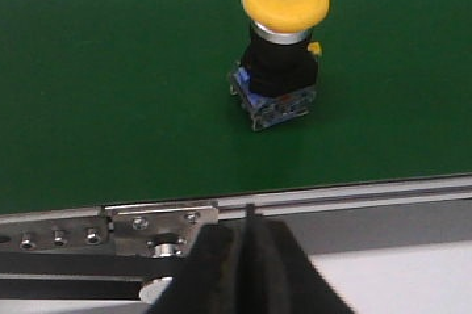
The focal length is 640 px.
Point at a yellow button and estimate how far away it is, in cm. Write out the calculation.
Location: (285, 0)
Edges: (242, 0), (329, 0)
Size in pixels = 329 - 242 = 87 px
Real size ≈ 3.7 cm
Depth = focal length × real size / size in pixels = 640 × 3.7 / 87 = 27.2 cm
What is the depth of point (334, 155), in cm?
31.9
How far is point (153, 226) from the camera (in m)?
0.304
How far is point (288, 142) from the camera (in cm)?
32.3
